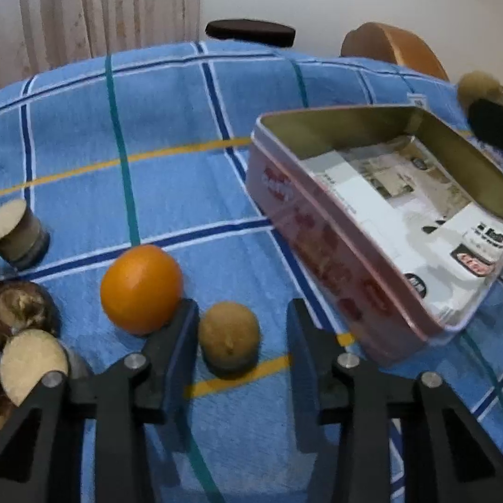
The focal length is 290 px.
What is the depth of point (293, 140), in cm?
18.4
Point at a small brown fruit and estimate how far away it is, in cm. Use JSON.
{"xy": [230, 338], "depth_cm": 9.9}
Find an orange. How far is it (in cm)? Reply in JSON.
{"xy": [141, 289], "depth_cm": 10.2}
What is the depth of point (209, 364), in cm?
11.1
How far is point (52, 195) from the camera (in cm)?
16.3
